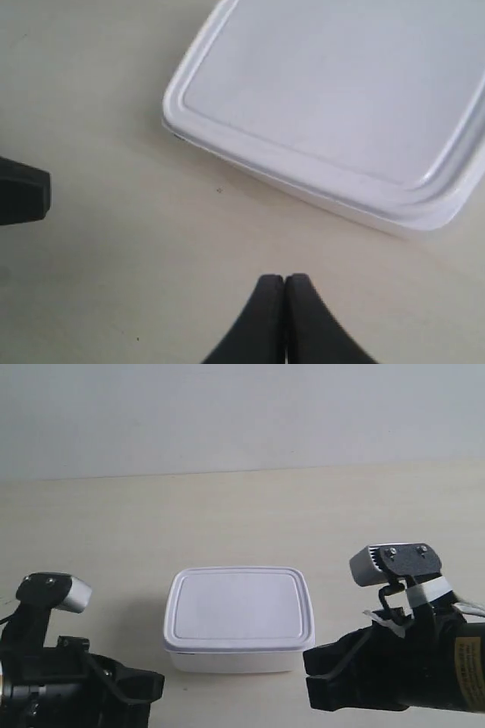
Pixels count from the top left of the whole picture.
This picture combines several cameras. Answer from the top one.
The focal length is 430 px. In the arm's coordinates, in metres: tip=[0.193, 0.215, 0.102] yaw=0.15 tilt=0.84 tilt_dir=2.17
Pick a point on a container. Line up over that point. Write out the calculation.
Container: at (351, 90)
Going straight down, the gripper lands at: (381, 332)
Gap right in the image ≈ -0.008 m
Gap up in the image ≈ 0.151 m
Image right, in the arm's axes = (cos(yaw), sin(yaw)) = (cos(0.15), sin(0.15)) = (0.989, 0.149)
Image up, in the arm's axes = (-sin(yaw), cos(yaw)) = (-0.149, 0.989)
Move = gap right × image right + gap up × image up = -0.008 × (0.989, 0.149) + 0.151 × (-0.149, 0.989) = (-0.030, 0.148) m
New position = tip + move = (0.193, 0.215) + (-0.030, 0.148) = (0.163, 0.363) m
Length of the move = √((-0.030)² + 0.148²) = 0.151 m
Already lined up (within 0.02 m)? 0.151 ≥ 0.02, so no
